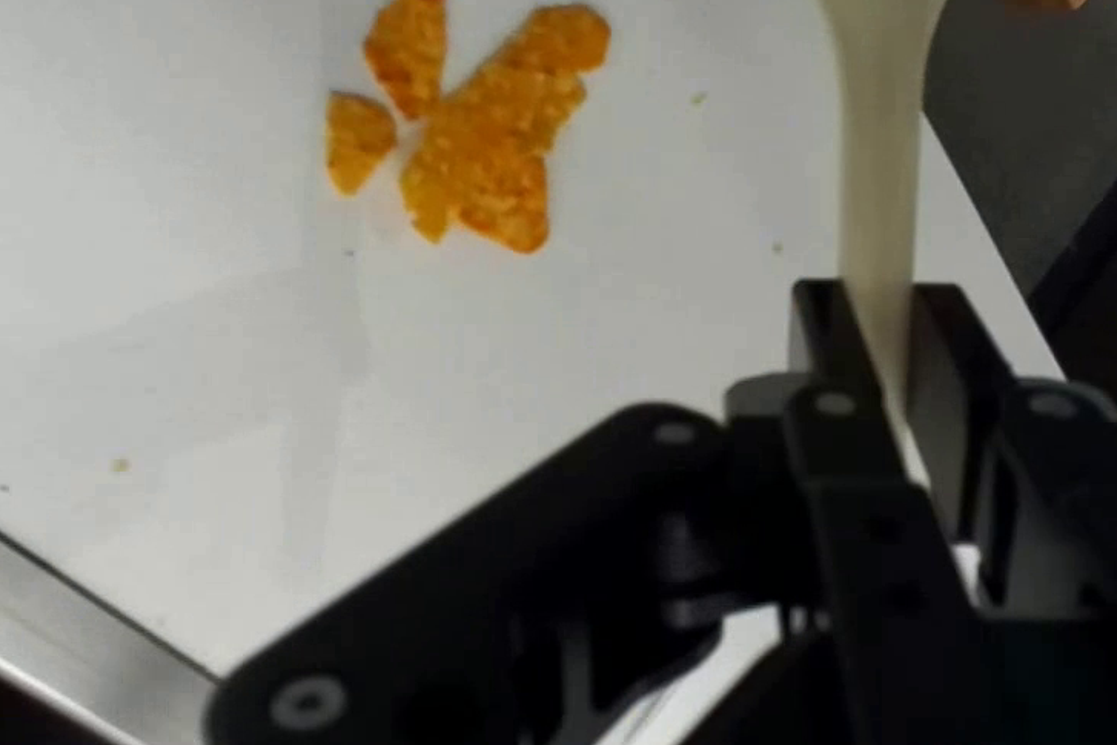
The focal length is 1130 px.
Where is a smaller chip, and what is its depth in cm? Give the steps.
Position in the image: (357, 117)
Endpoints: (361, 97), (361, 188)
Span in pixels = 188 - 97 = 91 px
Actual span ~ 1.7 cm
Distance from the camera = focal length * actual span / span in pixels = 1130 * 1.7 / 91 = 21.1 cm
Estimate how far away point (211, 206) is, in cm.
19.8
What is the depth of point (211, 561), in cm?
21.0
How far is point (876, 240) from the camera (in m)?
0.176
